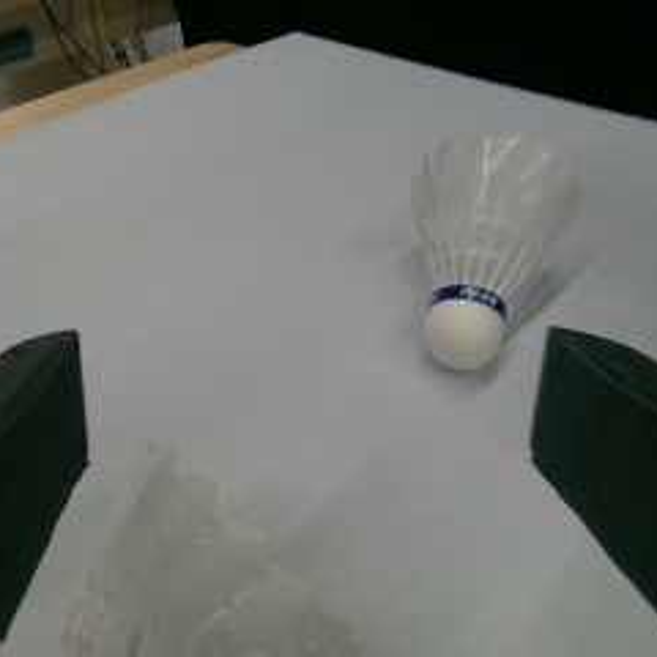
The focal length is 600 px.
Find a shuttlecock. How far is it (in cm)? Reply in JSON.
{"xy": [494, 184], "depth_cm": 20.6}
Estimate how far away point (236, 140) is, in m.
0.349
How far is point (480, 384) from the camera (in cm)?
19.9
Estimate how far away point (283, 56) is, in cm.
45.6
